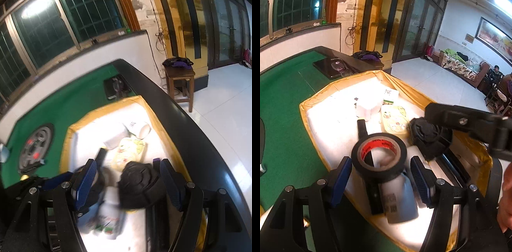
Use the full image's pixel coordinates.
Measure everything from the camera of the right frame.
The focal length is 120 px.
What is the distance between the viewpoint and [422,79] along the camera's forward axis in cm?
216.8

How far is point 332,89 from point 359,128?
0.303ft

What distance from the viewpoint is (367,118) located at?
19.5 centimetres

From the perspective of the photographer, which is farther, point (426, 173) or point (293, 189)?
point (426, 173)

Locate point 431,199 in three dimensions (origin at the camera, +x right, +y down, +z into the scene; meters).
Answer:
(0.031, 0.049, 0.064)

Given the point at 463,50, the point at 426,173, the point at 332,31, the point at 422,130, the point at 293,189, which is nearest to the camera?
the point at 293,189

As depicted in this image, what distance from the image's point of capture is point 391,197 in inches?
4.10

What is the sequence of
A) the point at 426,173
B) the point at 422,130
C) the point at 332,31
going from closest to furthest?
the point at 426,173
the point at 422,130
the point at 332,31

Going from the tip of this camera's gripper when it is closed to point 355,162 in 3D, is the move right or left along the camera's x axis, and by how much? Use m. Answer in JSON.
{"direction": "left", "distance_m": 0.023}

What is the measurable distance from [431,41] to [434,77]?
198.5 cm

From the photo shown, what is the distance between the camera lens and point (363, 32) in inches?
44.41

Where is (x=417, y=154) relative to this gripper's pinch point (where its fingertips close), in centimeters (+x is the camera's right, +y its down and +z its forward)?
(4.7, 0.0, 1.6)

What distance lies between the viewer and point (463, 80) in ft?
9.564

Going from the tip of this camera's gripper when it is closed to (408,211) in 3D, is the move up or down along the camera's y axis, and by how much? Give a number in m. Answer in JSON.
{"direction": "down", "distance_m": 0.048}

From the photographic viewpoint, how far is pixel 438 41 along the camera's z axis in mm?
3273

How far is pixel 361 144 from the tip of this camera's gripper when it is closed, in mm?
26

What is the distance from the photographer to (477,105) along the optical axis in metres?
2.142

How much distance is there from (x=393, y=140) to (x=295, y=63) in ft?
1.673

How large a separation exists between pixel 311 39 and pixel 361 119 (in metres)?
1.292

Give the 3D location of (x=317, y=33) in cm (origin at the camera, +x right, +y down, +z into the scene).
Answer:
(-69.8, -96.6, 80.6)

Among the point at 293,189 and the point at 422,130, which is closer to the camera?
the point at 293,189

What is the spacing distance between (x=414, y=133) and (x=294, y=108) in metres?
0.241

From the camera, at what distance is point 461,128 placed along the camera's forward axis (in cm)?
8.1

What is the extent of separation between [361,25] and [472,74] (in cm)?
331.0

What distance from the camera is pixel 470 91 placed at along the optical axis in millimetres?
2583

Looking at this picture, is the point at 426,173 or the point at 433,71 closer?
the point at 426,173

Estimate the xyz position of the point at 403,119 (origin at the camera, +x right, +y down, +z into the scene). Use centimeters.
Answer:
(2.9, -1.0, 20.0)
